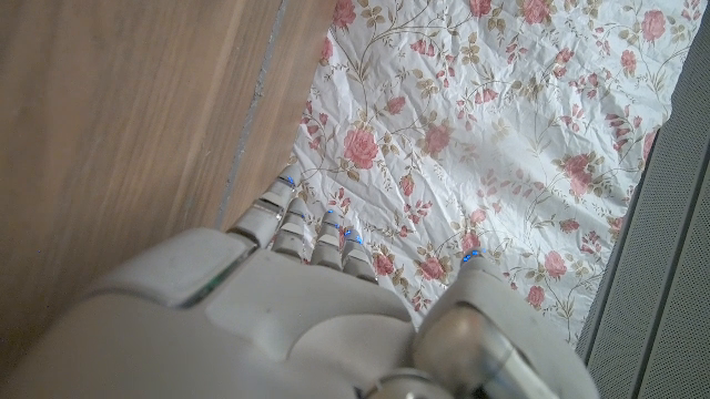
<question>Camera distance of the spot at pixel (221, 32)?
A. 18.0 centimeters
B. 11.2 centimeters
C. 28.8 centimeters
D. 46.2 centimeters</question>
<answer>A.</answer>
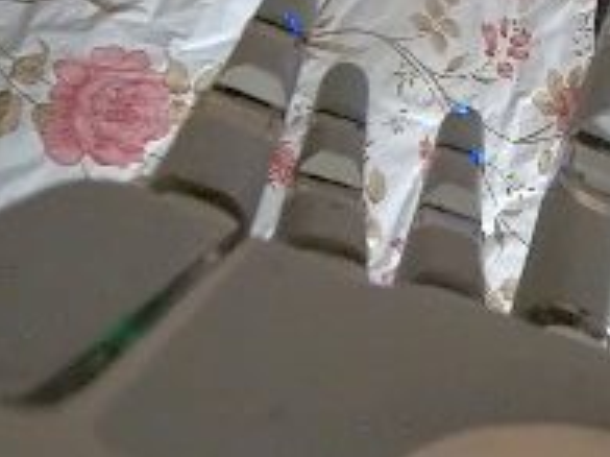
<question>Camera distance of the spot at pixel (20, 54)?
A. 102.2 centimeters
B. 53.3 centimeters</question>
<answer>B.</answer>
